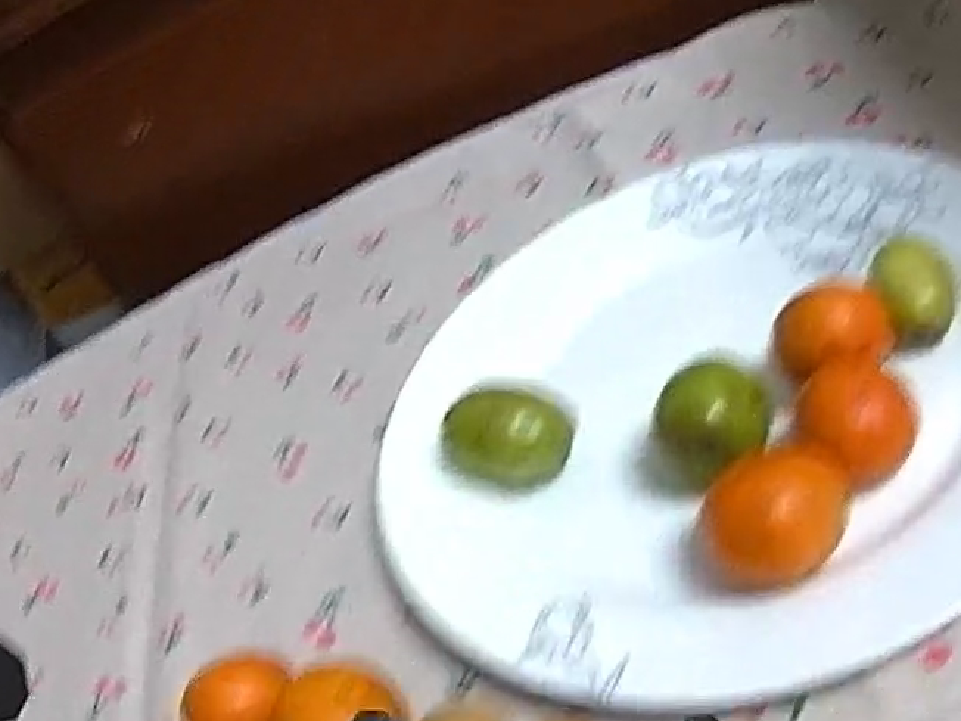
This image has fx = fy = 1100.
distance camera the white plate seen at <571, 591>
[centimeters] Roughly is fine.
~27 centimeters
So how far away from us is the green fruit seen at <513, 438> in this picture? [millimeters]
~291 millimeters
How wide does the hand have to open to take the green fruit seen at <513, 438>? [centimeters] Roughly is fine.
~4 centimeters
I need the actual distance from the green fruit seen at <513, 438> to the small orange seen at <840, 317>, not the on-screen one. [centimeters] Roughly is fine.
~9 centimeters
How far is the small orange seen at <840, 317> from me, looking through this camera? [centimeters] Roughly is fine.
~26 centimeters
